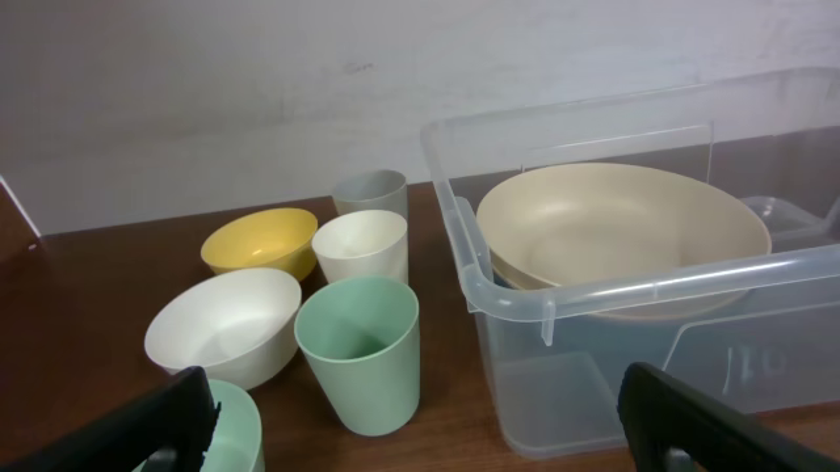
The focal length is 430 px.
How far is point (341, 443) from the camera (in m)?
0.269
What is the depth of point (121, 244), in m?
0.567
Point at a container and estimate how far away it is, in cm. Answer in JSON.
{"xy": [742, 133], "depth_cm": 41.9}
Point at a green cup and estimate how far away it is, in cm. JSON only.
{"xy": [357, 323], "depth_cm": 29.4}
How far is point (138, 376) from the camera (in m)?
0.346
